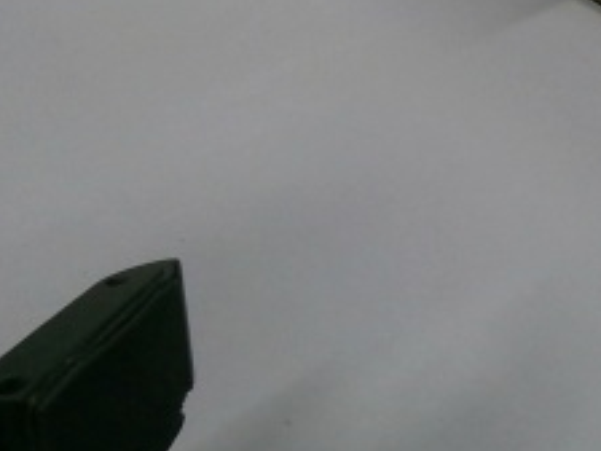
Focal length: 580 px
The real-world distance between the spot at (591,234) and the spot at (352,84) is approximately 94 mm.
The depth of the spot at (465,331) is 135 mm.
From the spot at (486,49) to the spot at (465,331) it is 125 mm.
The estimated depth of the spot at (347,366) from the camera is 131 mm.
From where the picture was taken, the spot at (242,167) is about 176 mm away.
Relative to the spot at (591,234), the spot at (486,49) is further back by 61 mm.
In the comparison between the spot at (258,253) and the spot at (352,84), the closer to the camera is the spot at (258,253).
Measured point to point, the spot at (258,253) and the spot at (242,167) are 33 mm apart.
